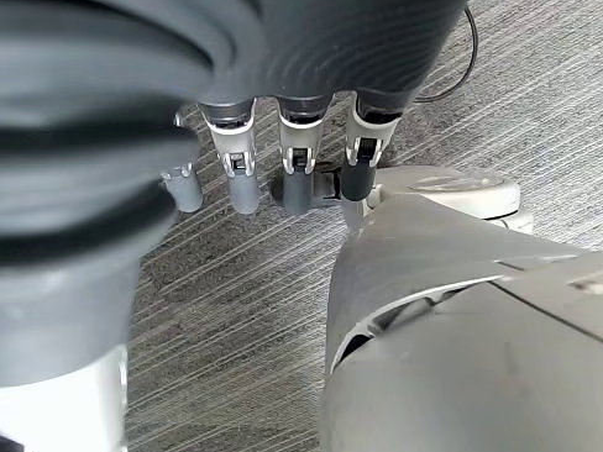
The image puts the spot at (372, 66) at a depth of 3.5 inches.
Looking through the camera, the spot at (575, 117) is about 20.4 inches away.
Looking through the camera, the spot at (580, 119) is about 20.4 inches away.
